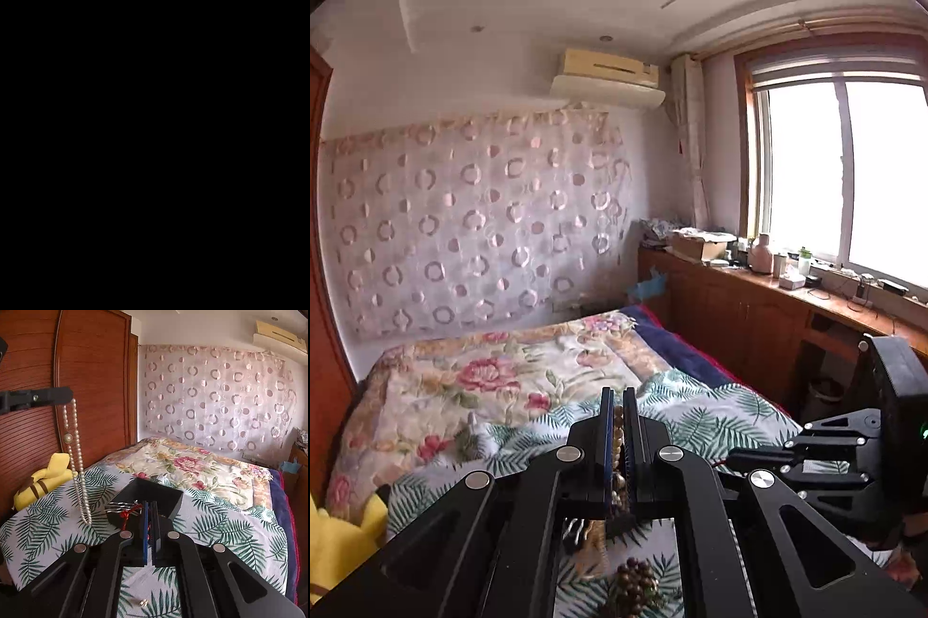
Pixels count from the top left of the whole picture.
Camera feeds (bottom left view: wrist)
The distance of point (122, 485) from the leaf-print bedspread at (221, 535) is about 30.9 centimetres.
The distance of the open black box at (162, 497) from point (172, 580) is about 19.9 centimetres.
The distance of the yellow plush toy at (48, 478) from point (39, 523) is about 39.6 centimetres.
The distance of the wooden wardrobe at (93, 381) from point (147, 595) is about 120.5 centimetres.
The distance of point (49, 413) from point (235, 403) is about 201.0 centimetres.
